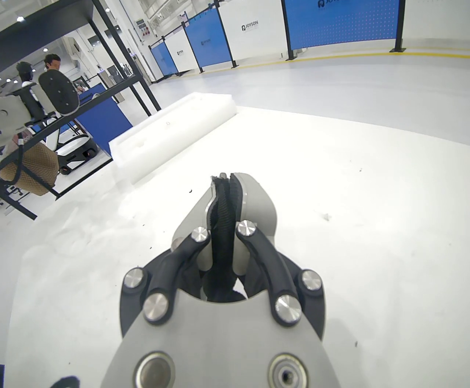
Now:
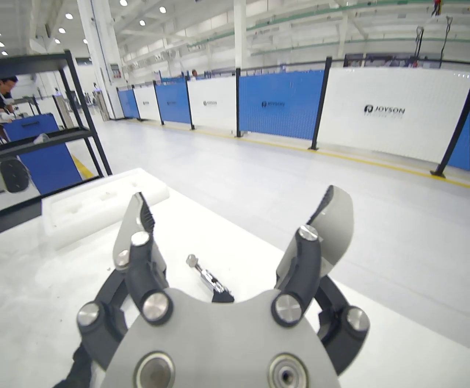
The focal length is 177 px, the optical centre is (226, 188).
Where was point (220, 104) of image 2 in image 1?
[262, 23]
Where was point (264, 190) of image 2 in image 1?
[335, 113]
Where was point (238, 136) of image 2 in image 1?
[291, 58]
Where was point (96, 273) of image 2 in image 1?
[177, 198]
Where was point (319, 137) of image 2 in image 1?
[405, 33]
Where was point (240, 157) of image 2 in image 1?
[297, 83]
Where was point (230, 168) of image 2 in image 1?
[287, 98]
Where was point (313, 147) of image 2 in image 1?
[398, 49]
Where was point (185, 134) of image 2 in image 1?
[227, 74]
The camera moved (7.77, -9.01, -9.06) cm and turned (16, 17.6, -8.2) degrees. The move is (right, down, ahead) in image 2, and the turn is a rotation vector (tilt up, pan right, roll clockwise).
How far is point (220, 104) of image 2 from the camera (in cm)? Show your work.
Same point in image 1: (262, 23)
Lens distortion: too large to triangulate
Depth ≈ 332.7 cm
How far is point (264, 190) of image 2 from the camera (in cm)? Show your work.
Same point in image 1: (335, 113)
Lens distortion: too large to triangulate
Depth ≈ 170.4 cm
